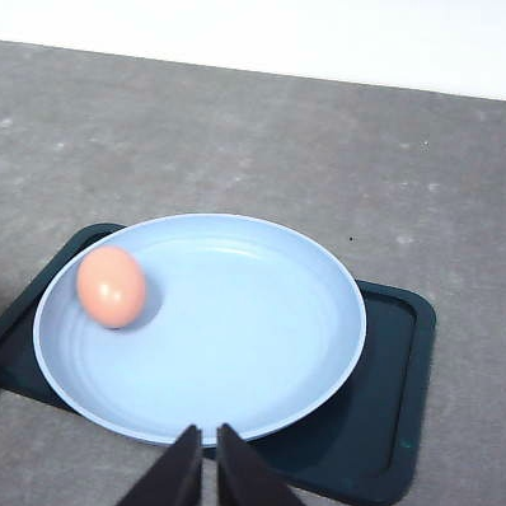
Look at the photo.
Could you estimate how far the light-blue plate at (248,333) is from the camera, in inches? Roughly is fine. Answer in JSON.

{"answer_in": 15}

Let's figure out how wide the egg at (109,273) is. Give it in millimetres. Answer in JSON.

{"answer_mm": 42}

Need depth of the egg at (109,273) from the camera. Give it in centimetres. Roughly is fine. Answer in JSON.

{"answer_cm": 35}

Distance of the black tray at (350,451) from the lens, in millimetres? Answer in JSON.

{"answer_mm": 310}

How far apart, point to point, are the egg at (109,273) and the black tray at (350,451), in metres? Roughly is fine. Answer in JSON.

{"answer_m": 0.17}

